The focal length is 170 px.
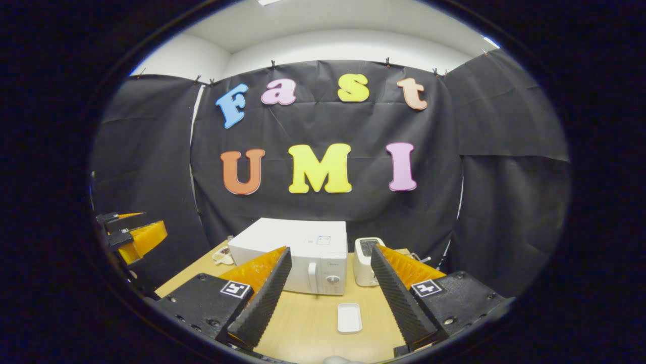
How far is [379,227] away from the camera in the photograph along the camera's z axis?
907 millimetres

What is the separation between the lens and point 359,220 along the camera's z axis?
3.027 feet

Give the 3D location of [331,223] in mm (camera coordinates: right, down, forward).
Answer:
(28, 182, 665)

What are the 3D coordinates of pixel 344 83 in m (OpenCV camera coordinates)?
(0.127, -0.750, 0.838)

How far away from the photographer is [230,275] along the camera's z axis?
0.264ft

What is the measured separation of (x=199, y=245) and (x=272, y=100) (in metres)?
1.322

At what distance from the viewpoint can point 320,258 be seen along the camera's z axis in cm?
42.6

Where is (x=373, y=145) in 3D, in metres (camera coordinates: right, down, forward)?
(0.282, -0.264, 0.873)

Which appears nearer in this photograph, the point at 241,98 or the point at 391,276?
the point at 391,276

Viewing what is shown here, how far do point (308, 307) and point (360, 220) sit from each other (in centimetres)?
62.8

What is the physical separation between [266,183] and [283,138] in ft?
1.045

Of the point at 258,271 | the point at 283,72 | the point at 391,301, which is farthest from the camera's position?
the point at 283,72

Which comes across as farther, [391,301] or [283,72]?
[283,72]

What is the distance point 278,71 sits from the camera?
82.3cm

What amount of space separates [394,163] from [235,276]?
0.927m

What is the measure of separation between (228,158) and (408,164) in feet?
3.689

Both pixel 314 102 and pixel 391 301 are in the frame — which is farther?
pixel 314 102

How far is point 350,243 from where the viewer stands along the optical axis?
94.3 cm

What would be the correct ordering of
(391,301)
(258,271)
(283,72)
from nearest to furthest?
(391,301), (258,271), (283,72)

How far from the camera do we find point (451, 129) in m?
0.745

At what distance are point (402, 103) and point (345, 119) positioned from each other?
1.314 feet

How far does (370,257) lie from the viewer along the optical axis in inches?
20.57

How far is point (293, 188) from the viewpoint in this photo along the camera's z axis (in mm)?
938
